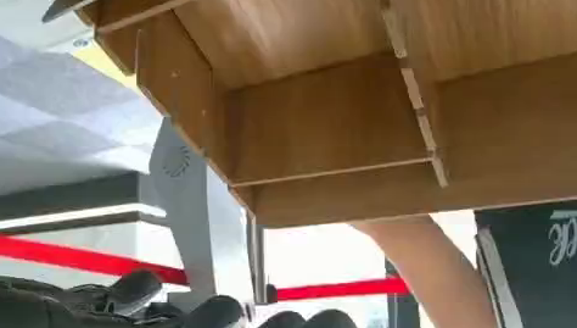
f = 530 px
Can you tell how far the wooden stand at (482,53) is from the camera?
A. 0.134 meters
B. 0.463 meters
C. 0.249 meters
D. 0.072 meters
C
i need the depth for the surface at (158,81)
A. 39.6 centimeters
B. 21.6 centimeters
B
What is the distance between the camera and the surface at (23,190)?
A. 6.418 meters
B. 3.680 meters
B
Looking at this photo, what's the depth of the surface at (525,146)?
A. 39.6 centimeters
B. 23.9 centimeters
B
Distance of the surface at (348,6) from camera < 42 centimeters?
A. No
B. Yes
B
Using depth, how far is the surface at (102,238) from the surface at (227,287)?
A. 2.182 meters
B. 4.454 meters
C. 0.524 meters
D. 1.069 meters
A
